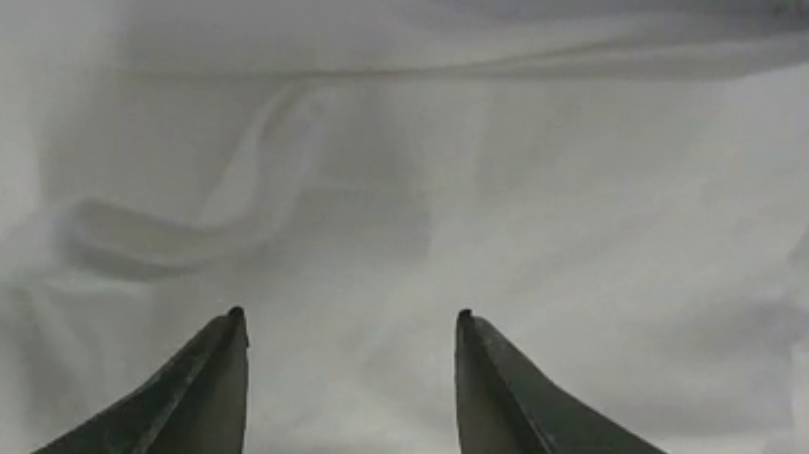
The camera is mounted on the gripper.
### What left-right shift would put the TCP in line with the cream-white shirt near column 387, row 190?
0.8 cm right

### Along the approach direction, how far must the gripper still advance to reach the cream-white shirt near column 387, row 190?
about 3.3 cm

